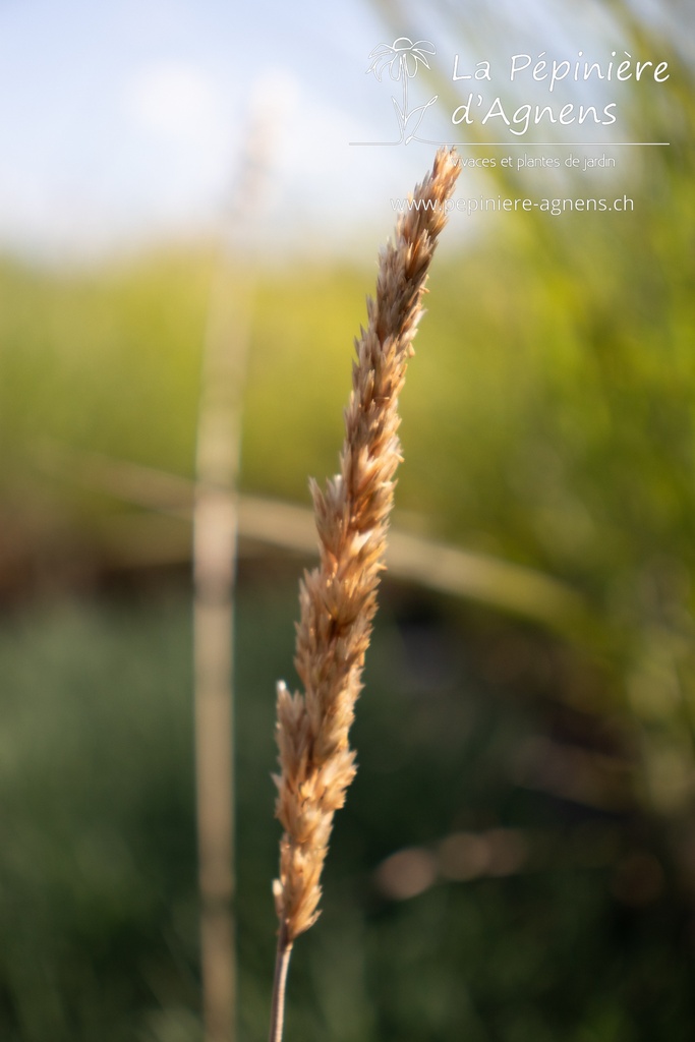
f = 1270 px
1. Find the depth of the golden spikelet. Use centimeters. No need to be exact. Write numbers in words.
Fifteen centimetres
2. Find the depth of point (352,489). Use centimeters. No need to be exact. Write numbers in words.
Fourteen centimetres
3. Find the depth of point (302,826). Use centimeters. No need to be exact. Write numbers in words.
Fifteen centimetres
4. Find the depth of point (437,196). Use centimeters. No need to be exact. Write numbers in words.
Fourteen centimetres
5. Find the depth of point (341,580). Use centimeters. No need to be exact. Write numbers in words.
Fifteen centimetres
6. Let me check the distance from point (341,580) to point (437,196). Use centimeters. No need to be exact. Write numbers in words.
Four centimetres
